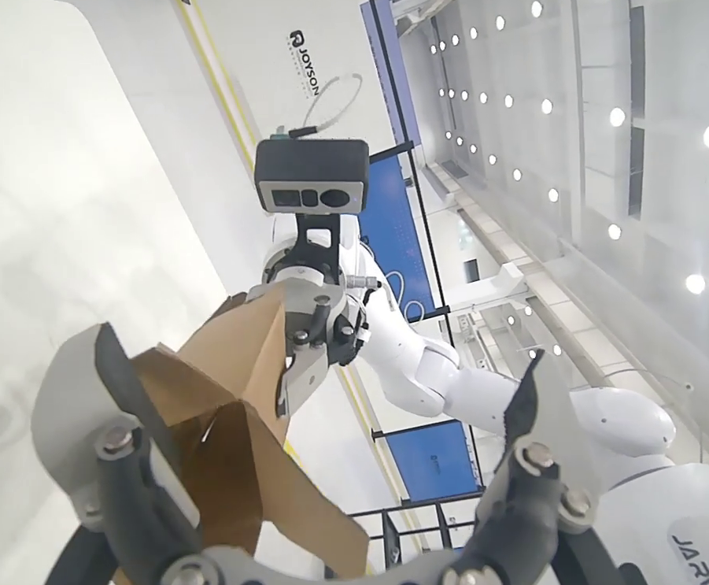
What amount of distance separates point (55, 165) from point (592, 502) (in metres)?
0.498

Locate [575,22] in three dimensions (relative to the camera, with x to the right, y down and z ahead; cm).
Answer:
(258.2, -315.1, 463.6)

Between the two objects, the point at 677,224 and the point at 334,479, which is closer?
the point at 334,479

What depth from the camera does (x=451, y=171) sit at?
24.006ft

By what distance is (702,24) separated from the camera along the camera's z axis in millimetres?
3320

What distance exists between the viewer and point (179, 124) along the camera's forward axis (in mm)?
2043

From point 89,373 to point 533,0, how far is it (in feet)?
21.934

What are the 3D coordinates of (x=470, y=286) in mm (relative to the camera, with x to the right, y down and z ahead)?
(1933, -84, 6452)

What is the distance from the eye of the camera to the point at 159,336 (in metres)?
0.461

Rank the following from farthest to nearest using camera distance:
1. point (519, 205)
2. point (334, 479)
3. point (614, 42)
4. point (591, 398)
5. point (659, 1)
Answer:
1. point (519, 205)
2. point (614, 42)
3. point (659, 1)
4. point (334, 479)
5. point (591, 398)

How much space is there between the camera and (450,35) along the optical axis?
6.469 m

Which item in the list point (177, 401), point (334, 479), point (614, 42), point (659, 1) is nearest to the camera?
point (177, 401)

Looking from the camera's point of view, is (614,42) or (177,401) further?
(614,42)

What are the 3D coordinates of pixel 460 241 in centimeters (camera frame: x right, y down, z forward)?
(179.8, -85.6, 660.8)

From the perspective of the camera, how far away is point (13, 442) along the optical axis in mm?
251

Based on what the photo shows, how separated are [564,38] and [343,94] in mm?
3737

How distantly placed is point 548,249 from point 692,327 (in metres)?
2.316

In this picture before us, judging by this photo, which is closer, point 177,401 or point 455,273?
point 177,401

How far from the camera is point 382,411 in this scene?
4186 mm

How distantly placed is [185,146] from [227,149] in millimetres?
589

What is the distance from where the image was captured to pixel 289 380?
197 millimetres

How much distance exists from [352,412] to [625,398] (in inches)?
132.74

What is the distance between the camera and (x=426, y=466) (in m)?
4.330
